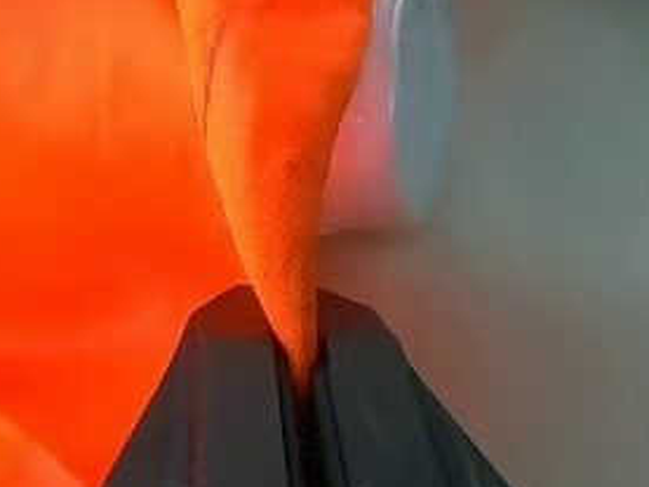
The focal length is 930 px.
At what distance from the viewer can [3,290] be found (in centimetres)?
12.8

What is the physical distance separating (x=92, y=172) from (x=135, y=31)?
0.02m

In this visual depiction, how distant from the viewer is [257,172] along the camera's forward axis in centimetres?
9.1

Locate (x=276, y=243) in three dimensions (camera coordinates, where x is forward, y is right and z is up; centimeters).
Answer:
(8.7, -0.5, 0.0)

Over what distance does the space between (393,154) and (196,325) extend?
0.136 feet

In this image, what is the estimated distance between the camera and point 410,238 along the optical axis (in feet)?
0.43

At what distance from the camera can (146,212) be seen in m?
0.12

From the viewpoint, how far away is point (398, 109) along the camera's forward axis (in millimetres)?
115

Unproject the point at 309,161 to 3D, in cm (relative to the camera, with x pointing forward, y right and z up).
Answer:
(9.3, -0.2, 0.8)

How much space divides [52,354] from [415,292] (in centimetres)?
5.0

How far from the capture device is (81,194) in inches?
4.79

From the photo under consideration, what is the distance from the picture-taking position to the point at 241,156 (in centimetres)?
9.3

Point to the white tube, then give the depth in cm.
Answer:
(393, 99), 11.3 cm

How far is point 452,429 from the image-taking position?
7.3cm
